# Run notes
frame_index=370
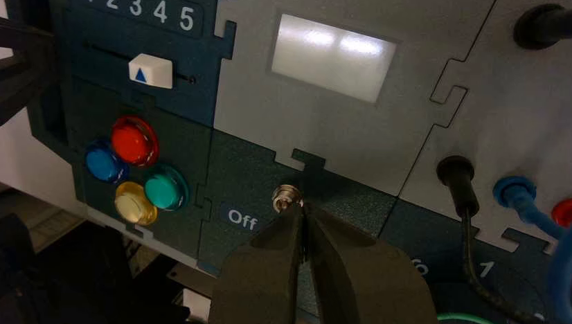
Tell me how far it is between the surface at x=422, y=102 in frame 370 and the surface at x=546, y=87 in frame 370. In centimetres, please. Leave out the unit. 4.1
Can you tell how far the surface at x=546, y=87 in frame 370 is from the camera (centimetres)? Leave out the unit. 10.4
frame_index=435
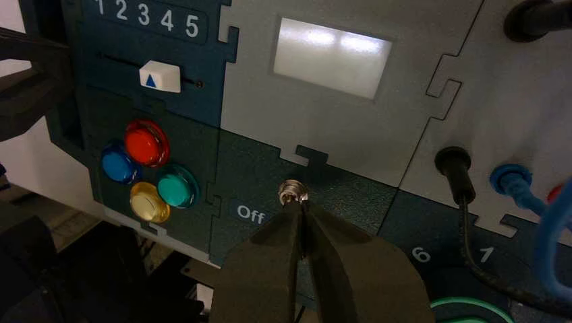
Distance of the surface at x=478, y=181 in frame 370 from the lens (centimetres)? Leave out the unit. 12.4
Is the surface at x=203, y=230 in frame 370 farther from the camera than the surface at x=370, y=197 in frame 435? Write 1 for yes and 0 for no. 1
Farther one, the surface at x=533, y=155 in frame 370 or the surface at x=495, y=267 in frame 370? surface at x=495, y=267 in frame 370
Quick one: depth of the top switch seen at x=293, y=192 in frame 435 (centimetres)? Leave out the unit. 15.9
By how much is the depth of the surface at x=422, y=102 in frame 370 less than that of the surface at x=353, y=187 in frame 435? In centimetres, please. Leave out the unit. 3.0
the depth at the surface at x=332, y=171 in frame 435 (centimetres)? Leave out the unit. 15.1
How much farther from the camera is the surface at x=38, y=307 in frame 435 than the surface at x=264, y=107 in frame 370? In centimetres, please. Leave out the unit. 12.9
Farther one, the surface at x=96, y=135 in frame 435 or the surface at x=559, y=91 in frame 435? surface at x=96, y=135 in frame 435
